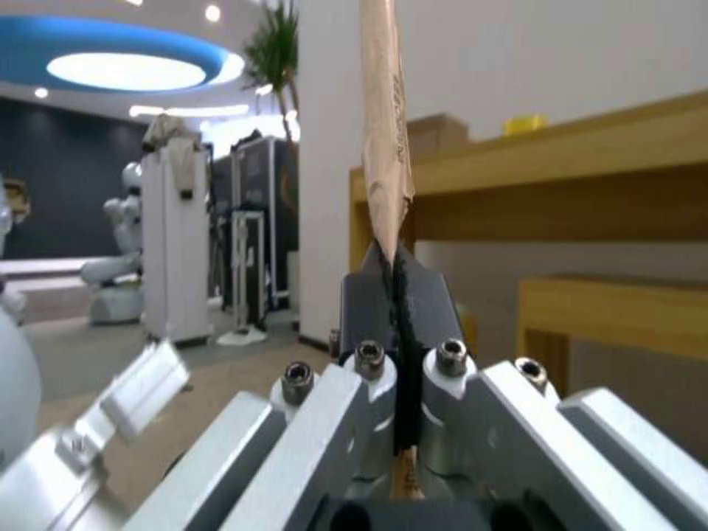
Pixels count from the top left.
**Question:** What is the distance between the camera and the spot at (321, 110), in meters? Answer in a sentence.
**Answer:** The camera's distance to the spot at (321, 110) comes out to 2.20 m.

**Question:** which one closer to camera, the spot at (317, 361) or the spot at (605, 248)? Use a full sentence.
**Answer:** Checking the spot at (317, 361) against the spot at (605, 248), the one with less depth is the spot at (605, 248).

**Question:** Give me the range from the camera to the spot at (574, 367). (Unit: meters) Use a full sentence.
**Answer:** Seen from the camera, the spot at (574, 367) lies at a depth of 1.18 m.

